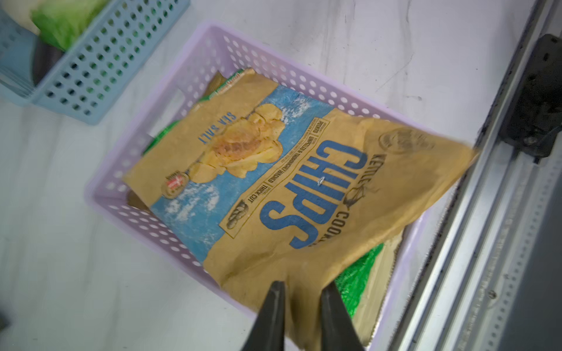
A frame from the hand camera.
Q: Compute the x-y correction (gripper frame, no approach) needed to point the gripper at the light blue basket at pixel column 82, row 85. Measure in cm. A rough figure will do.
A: 30 cm left, 7 cm up.
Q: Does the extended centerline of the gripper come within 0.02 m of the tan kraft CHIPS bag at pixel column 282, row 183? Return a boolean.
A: True
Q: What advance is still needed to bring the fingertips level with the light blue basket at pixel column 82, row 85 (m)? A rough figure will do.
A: Approx. 0.24 m.
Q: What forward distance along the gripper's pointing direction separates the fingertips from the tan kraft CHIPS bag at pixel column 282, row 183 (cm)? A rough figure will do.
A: Approx. 10 cm.
